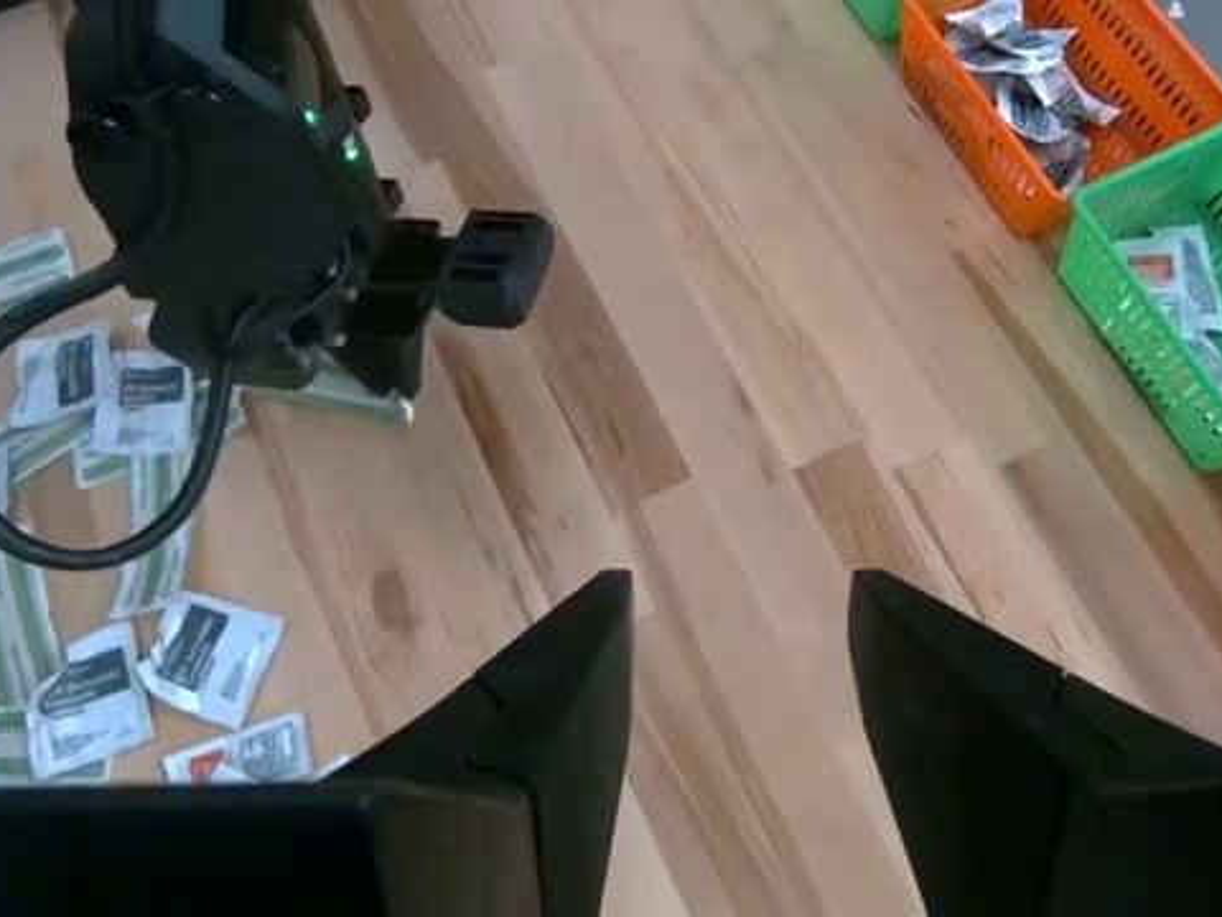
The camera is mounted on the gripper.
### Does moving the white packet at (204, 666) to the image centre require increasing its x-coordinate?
Yes.

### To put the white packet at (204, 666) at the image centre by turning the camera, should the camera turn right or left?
Left.

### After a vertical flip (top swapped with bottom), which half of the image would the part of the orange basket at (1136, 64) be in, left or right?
Right.

